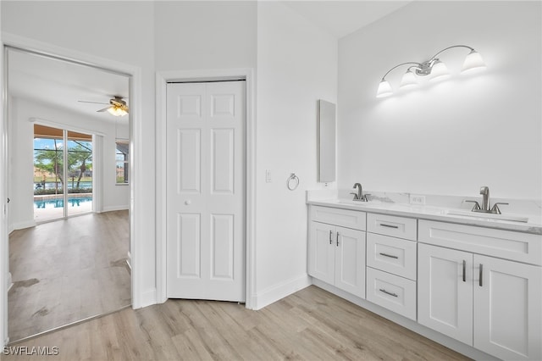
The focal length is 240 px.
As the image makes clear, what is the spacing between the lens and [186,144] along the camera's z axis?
7.24ft

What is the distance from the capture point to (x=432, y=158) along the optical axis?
2.16 m

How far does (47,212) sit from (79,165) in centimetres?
56

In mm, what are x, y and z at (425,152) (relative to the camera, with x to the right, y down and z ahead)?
(1419, -253, 2203)

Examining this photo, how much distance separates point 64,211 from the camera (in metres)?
2.64

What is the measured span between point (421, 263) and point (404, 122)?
134 cm

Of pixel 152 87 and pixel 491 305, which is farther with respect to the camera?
pixel 152 87

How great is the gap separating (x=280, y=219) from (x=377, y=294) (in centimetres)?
102

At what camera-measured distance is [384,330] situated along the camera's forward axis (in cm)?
182

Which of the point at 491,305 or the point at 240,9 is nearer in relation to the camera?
the point at 491,305

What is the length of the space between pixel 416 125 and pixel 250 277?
82.0 inches

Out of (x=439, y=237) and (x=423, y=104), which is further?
(x=423, y=104)

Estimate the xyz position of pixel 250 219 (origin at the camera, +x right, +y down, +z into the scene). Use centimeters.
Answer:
(-18, 34, 213)

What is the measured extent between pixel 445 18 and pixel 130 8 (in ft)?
8.87

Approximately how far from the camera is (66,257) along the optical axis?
107 inches

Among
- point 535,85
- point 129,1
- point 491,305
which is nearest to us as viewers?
point 491,305

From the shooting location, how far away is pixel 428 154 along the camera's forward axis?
2186mm

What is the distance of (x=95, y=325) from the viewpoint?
1.84 meters

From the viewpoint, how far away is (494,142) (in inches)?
72.2

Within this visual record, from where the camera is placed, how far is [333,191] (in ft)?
9.25

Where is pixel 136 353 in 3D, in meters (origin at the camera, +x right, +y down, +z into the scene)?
(-0.87, 1.12, 1.55)

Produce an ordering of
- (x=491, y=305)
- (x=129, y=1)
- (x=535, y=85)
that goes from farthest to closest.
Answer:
(x=129, y=1), (x=535, y=85), (x=491, y=305)

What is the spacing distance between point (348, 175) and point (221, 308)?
1920 millimetres
